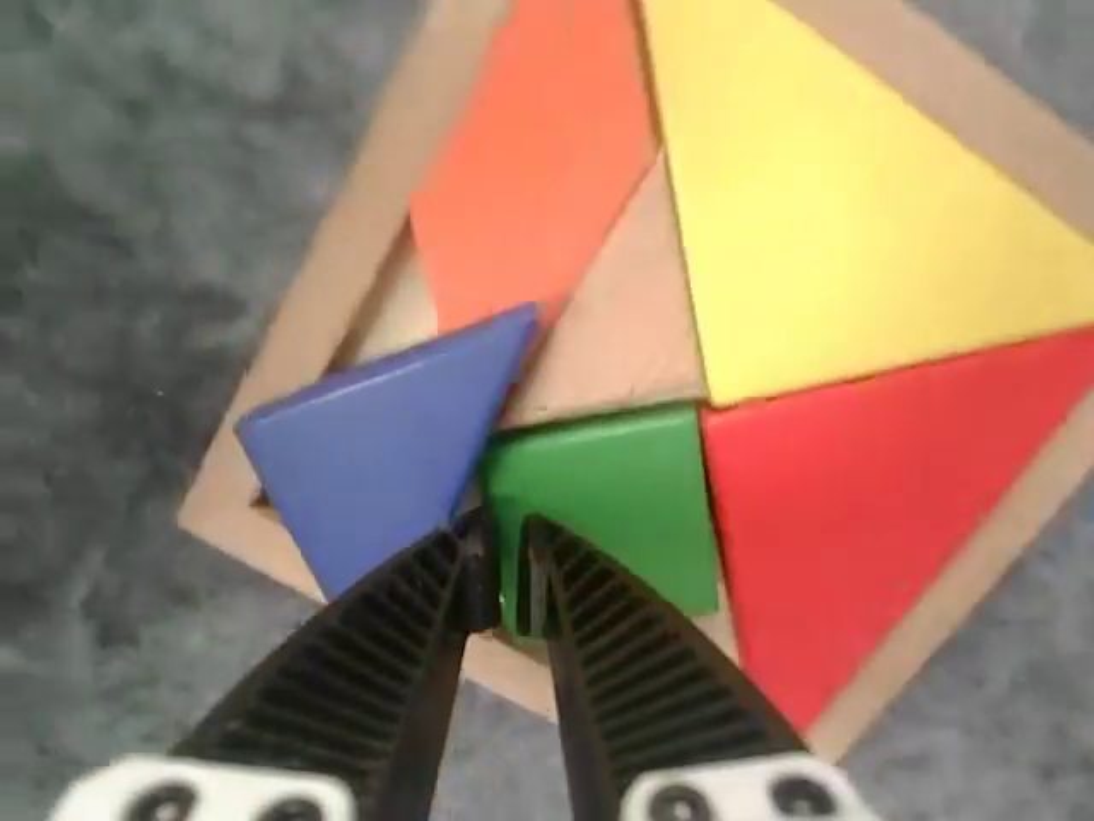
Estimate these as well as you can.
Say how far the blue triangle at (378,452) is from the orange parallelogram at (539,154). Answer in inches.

About 1.9 in.

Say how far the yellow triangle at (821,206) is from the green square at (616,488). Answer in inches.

About 2.0 in.

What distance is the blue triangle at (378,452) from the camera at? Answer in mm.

About 109 mm.

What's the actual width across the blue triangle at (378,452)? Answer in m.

About 0.024 m.

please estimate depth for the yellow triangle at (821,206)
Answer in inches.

About 4.3 in.

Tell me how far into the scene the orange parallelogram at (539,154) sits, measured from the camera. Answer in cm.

About 11.1 cm.

